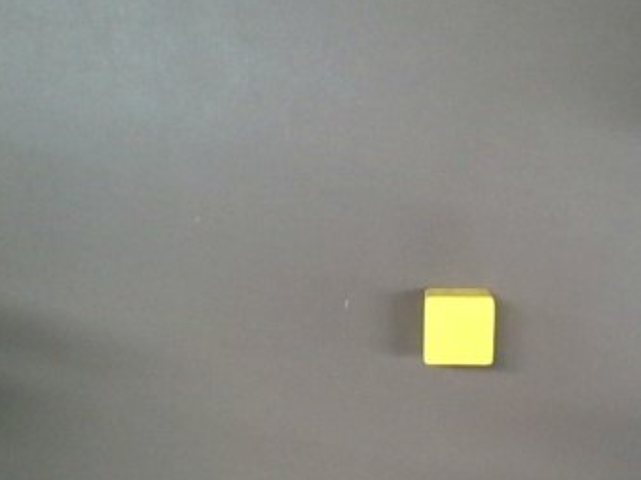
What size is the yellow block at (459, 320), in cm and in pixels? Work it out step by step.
True span ~ 5.5 cm
Endpoints: (459, 289), (459, 367)
Span in the image = 367 - 289 = 78 px
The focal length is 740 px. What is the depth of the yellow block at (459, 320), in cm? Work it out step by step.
Depth = focal length * true span / span in the image = 740 * 5.5 / 78 = 52.2 cm
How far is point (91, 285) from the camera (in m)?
0.57
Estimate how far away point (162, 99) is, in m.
0.55
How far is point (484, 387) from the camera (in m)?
0.58
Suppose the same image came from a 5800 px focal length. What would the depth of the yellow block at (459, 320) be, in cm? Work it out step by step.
Depth = focal length * true span / span in the image = 5800 * 5.5 / 78 = 409.0 cm
